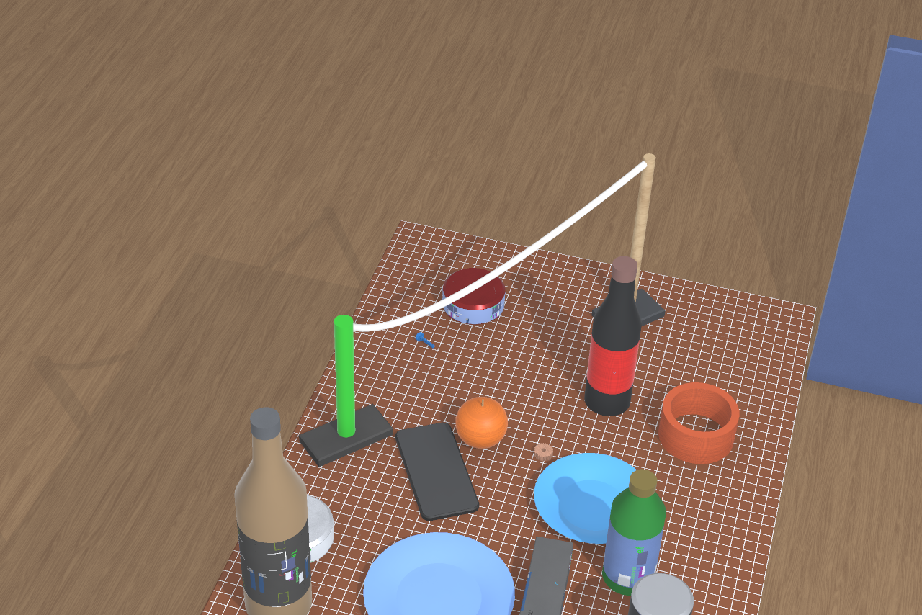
For this image, determine the depth of the can at (476, 302). Round it. Reply in plain English. -> It's about 7 ft away.
In terms of distance from the camera, does the spot at pixel (292, 523) exceed the phone at (436, 472)? Yes or no? -> No.
am i right that the plate at (581, 494) is further from camera than the spot at pixel (230, 453)
Yes or no? -> No.
Quick one: the spot at pixel (286, 9) or the spot at pixel (621, 505), which is farther out from the camera? Reply in plain English. -> The spot at pixel (286, 9) is further away.
ok so the spot at pixel (307, 266) and the spot at pixel (259, 528), which one is further away from the camera in this shot
Reply in plain English. -> The spot at pixel (307, 266) is more distant.
In this picture, how far from the camera is the spot at pixel (429, 329)? Round it. Reply in plain English. -> It's roughly 7 ft from the lens.
Distance between the can at (476, 302) and the phone at (436, 472) please
Round it. Reply in plain English. -> Just about 1 ft.
